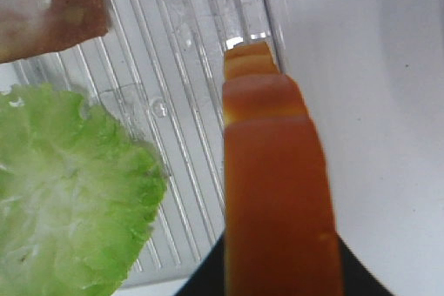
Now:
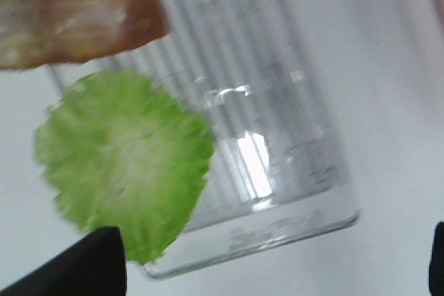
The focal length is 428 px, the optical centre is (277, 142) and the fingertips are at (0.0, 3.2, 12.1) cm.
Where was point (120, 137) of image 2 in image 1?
[29, 182]
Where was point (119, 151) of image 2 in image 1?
[26, 202]
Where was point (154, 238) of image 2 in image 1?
out of view
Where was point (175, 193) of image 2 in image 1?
[108, 247]
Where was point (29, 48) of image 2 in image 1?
out of view
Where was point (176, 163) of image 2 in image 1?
[111, 208]
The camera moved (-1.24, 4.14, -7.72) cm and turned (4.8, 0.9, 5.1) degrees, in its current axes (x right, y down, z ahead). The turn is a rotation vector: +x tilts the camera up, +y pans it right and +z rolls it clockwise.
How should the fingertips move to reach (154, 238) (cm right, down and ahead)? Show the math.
Same point in image 1: out of view, so can't triangulate
Depth ≈ 26.1 cm
Right of the camera = (x - centre x) × depth / focal length = (154 - 277) × 26.1 / 428 = -7.5 cm
Down from the camera = (y - centre y) × depth / focal length = (238 - 142) × 26.1 / 428 = 5.9 cm
Offset = (right, down, depth) - fingertips = (-7.5, 5.9, 26.1) - (0.0, 3.2, 12.1) = (-7.5, 2.7, 14.0) cm
Would the fingertips close on that exact spot? no
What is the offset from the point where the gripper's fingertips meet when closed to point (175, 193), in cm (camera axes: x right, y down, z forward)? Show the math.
Same point in image 1: (108, 247)
Lens distortion: small
Without the rotation = (108, 247) rotated by (-4.8, -0.9, -5.1) degrees = (108, 302)
Shift in y = 302 - 193 = 109 px
Pixels from centre = 302 - 142 = 160 px
Depth = (focal length × move down - pixels from centre × move ahead) / shift = (428 × 4.14 - 160 × (-7.72)) / 109 = (1771.92 - (-1235.2)) / 109 = 3007.12 / 109 = 27.6 cm
Right of the camera = (x - centre x) × depth / focal length = (175 - 277) × 27.6 / 428 = -6.6 cm
Down from the camera = (y - centre y) × depth / focal length = (193 - 142) × 27.6 / 428 = 3.3 cm
Offset = (right, down, depth) - fingertips = (-6.6, 3.3, 27.6) - (0.0, 3.2, 12.1) = (-6.6, 0.1, 15.5) cm
Would the fingertips close on that exact spot? no
